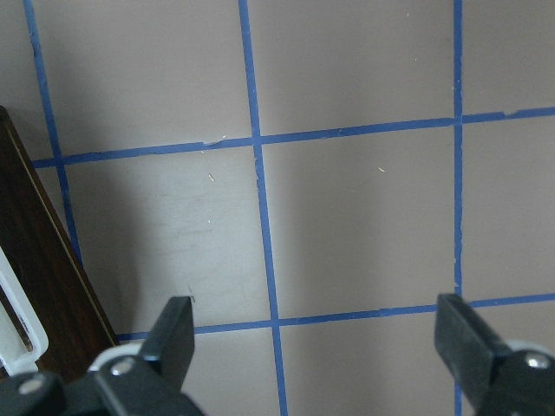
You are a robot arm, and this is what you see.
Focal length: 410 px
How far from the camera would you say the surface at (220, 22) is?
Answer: 44.1 cm
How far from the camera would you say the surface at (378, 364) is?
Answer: 53.6 cm
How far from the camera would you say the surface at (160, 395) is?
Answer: 8.7 cm
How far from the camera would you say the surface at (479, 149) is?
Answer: 47.4 cm
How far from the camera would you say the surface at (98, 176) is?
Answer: 47.7 cm
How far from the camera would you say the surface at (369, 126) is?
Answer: 46.7 cm
